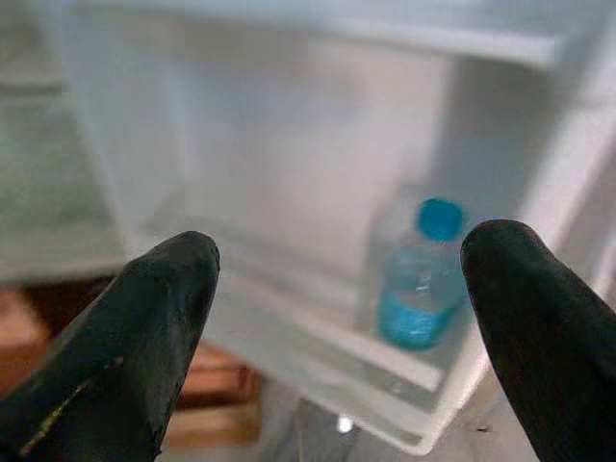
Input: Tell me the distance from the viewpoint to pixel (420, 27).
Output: 6.6in or so.
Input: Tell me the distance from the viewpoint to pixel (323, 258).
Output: 15.0in or so.
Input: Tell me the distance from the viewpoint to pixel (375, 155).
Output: 11.5in or so.
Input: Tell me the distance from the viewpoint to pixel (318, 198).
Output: 13.6in or so.
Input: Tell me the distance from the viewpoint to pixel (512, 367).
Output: 3.0in or so.
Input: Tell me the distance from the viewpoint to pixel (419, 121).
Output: 10.2in or so.
